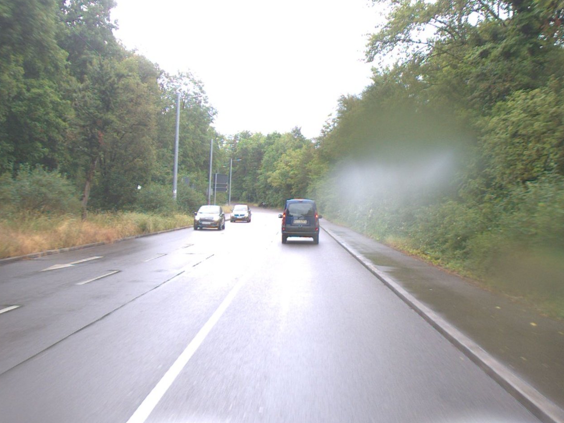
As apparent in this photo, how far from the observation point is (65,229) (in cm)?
2390

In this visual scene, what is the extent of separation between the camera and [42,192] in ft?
79.2

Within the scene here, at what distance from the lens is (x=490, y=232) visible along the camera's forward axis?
16983 mm

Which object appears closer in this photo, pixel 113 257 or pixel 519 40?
pixel 519 40

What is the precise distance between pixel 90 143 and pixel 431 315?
74.9ft

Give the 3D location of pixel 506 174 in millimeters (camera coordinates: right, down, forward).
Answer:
(4933, -775, 15716)

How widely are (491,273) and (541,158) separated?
9.64ft

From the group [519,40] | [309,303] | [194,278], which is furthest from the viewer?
[519,40]

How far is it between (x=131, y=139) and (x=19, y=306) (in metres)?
23.7

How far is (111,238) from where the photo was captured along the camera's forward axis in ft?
93.3

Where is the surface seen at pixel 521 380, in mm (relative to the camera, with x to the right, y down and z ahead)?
(2030, 1372, 6068)

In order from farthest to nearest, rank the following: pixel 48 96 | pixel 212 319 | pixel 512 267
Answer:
pixel 48 96 → pixel 512 267 → pixel 212 319

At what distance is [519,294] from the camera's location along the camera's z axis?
12566 mm

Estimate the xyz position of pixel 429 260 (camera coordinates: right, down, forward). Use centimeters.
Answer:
(420, 133, 2050)

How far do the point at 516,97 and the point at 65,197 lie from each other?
14.8m

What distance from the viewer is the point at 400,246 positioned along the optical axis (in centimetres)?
2685

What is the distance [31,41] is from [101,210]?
18.3m

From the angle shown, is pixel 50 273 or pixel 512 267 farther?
pixel 50 273

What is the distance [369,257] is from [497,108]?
5999 millimetres

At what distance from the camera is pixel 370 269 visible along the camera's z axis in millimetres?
18293

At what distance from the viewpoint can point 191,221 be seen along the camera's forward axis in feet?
165

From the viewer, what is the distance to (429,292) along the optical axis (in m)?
12.9

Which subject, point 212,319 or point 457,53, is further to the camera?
point 457,53
